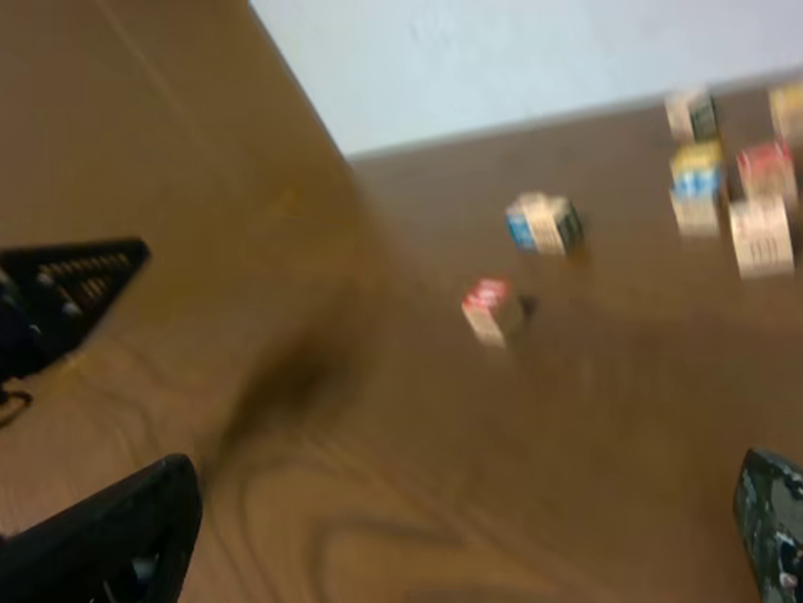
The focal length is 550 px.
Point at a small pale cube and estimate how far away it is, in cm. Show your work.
Location: (793, 97)
Endpoints: (792, 83), (802, 142)
Size in the image = √((802 − 792)² + (142 − 83)²) = 60 px
Physical size ≈ 4.7 cm
Depth = focal length × physical size ÷ size in the image = 550 × 4.7 ÷ 60 = 43.1 cm
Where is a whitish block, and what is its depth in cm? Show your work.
Location: (756, 215)
Endpoints: (756, 200), (766, 273)
Size in the image = √((766 − 756)² + (273 − 200)²) = 74 px
Physical size ≈ 4.5 cm
Depth = focal length × physical size ÷ size in the image = 550 × 4.5 ÷ 74 = 33.4 cm
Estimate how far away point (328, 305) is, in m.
0.58
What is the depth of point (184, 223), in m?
0.93
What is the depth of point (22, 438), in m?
0.70
